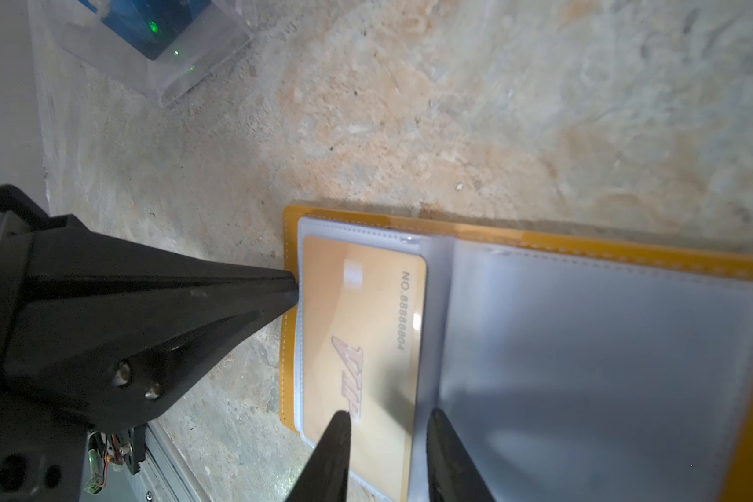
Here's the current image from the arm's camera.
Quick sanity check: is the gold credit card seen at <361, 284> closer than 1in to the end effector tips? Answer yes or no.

No

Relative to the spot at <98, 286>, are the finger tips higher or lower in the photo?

Lower

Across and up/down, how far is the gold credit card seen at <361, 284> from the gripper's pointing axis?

Left by 0.3in, then up by 1.2in

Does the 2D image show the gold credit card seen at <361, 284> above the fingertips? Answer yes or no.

Yes

